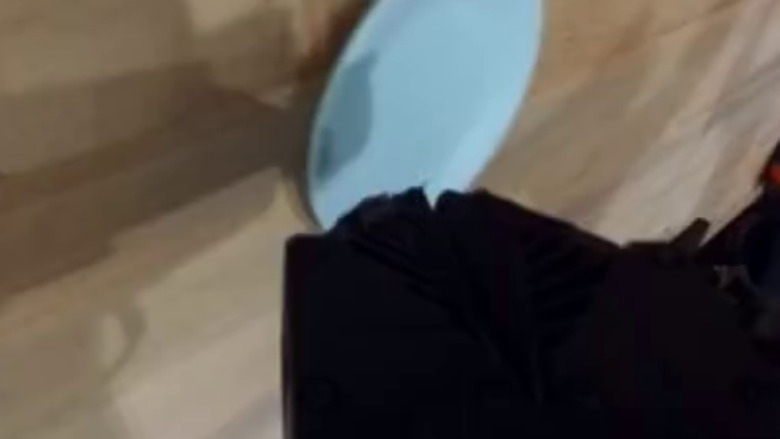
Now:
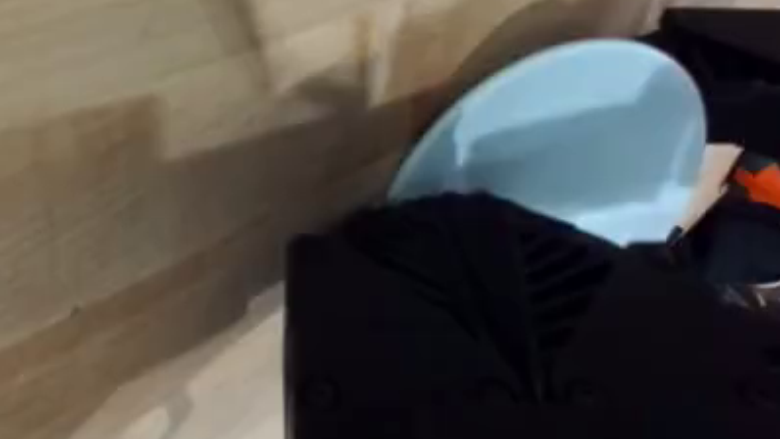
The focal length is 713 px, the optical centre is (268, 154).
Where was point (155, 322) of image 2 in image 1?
[84, 204]
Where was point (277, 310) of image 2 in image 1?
[215, 220]
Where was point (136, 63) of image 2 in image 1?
out of view
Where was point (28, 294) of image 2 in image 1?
out of view
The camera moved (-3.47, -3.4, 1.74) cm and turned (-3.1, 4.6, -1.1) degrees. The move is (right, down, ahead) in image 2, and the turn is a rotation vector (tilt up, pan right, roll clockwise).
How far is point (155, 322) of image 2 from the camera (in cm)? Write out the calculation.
Match in image 1: (84, 204)
Lens distortion: small
Corrected for the turn = (84, 204) rotated by (3.1, -4.6, 1.1) degrees = (21, 162)
Disparity in y = 162 - 322 = -160 px
Pixels from centre = 162 - 154 = 8 px
Depth = (focal length * move down - pixels from centre * move ahead) / disparity = (713 * (-3.4) - 8 * 1.74) / (-160) = (-2424.2 - 13.92) / (-160) = -2438.12 / (-160) = 15.2 cm
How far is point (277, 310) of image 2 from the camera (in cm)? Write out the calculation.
Match in image 1: (215, 220)
Lens distortion: small
Corrected for the turn = (215, 220) rotated by (3.1, -4.6, 1.1) degrees = (156, 180)
Disparity in y = 180 - 310 = -130 px
Pixels from centre = 180 - 154 = 26 px
Depth = (focal length * move down - pixels from centre * move ahead) / disparity = (713 * (-3.4) - 26 * 1.74) / (-130) = (-2424.2 - 45.24) / (-130) = -2469.44 / (-130) = 19.0 cm
